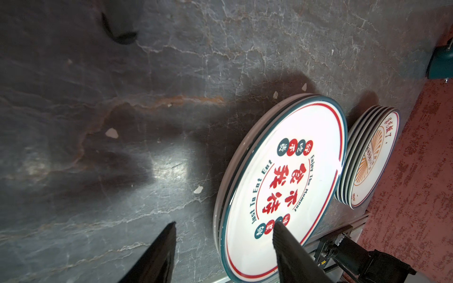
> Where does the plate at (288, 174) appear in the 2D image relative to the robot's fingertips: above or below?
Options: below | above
above
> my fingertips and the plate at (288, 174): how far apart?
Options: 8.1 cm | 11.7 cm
11.7 cm
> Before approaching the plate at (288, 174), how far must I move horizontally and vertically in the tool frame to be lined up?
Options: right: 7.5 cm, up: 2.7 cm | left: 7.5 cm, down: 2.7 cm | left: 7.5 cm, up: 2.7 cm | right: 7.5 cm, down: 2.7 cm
right: 7.5 cm, down: 2.7 cm
